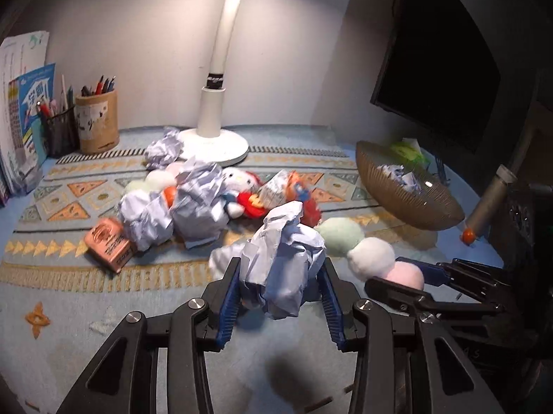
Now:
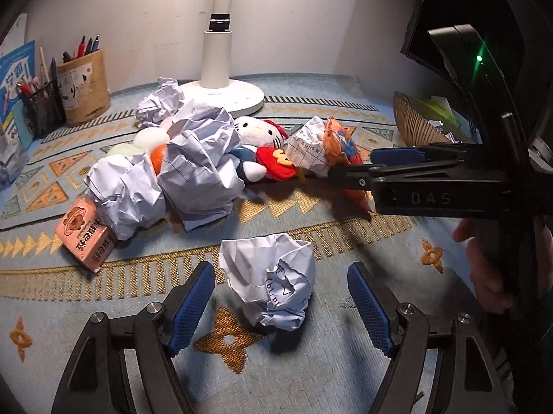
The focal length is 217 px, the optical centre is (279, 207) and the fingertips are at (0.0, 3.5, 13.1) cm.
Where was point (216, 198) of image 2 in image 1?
[208, 227]
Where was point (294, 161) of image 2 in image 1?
[264, 204]
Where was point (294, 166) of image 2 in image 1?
[264, 208]
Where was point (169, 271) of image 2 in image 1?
[173, 274]
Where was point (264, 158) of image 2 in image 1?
[243, 201]
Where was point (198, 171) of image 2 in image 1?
[198, 208]
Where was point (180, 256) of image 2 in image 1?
[182, 265]
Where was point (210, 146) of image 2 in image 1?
[207, 192]
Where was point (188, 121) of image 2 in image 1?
[191, 172]
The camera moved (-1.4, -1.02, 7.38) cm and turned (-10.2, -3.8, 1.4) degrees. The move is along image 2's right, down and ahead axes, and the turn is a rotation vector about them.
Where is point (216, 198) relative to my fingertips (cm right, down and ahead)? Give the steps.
Same point in image 1: (208, 227)
Lens distortion: small
Without the rotation = (208, 227) rotated by (10.2, 3.8, -1.4) degrees = (224, 190)
Shift in x = 224 - 216 = 8 px, too small to triangulate
Depth by eye ≈ 13.9 cm
Right of the camera = (x - centre x) * depth / focal length = (216 - 279) * 13.9 / 217 = -4.0 cm
Down from the camera = (y - centre y) * depth / focal length = (198 - 207) * 13.9 / 217 = -0.6 cm
From the fingertips = (right, down, depth) - fingertips = (-4.0, -0.6, 13.9) - (0.0, 3.5, 13.1) = (-4.0, -4.1, 0.8) cm
Between the fingers? no
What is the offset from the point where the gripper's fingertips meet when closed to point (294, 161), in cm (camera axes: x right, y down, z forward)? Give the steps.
Same point in image 1: (264, 204)
Lens distortion: small
Without the rotation = (264, 204) rotated by (10.2, 3.8, -1.4) degrees = (278, 165)
Shift in x = 278 - 294 = -16 px
Pixels from centre = 278 - 279 = -1 px
Depth = (focal length * move right - pixels from centre * move ahead) / shift = (217 * (-1.4) - (-1) * 7.38) / (-16) = (-303.8 - (-7.38)) / (-16) = -296.42 / (-16) = 18.5 cm
Right of the camera = (x - centre x) * depth / focal length = (294 - 279) * 18.5 / 217 = 1.3 cm
Down from the camera = (y - centre y) * depth / focal length = (161 - 207) * 18.5 / 217 = -3.9 cm
From the fingertips = (right, down, depth) - fingertips = (1.3, -3.9, 18.5) - (0.0, 3.5, 13.1) = (1.3, -7.4, 5.4) cm
Between the fingers? no
